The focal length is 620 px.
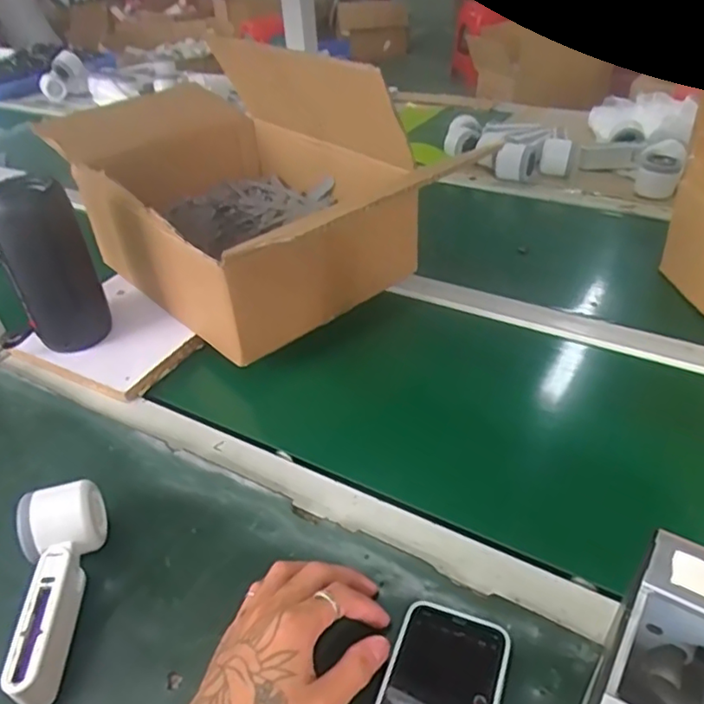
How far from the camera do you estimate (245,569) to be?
19.21 inches

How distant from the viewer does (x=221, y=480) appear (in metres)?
0.557

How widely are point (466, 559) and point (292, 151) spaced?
638mm

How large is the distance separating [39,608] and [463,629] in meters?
0.298

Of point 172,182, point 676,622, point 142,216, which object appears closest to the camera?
point 676,622

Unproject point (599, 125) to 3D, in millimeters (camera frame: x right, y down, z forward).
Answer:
(478, -436, 1195)

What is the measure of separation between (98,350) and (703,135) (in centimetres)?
73.1

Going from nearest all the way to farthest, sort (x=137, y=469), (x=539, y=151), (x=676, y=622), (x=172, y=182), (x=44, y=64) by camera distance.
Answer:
(x=676, y=622) → (x=137, y=469) → (x=172, y=182) → (x=539, y=151) → (x=44, y=64)

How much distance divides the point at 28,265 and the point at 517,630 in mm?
583

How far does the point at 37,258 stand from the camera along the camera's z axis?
2.148 ft

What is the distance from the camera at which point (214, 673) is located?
0.383 metres

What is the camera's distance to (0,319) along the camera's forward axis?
71.0 centimetres

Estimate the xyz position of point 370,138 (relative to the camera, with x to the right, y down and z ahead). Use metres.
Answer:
(0.021, -0.242, 0.701)

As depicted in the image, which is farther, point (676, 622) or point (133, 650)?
point (133, 650)

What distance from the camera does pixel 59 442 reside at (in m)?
0.612

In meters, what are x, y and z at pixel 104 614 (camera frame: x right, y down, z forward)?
(-0.189, 0.200, 0.470)

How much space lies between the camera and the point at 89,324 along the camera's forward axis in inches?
28.51

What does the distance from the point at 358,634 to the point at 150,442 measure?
0.917 feet

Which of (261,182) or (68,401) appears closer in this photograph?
(68,401)

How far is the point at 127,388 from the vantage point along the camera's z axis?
65.0cm

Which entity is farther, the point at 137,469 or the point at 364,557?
the point at 137,469

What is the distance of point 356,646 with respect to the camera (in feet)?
1.329

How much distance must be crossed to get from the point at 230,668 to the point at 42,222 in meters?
0.489
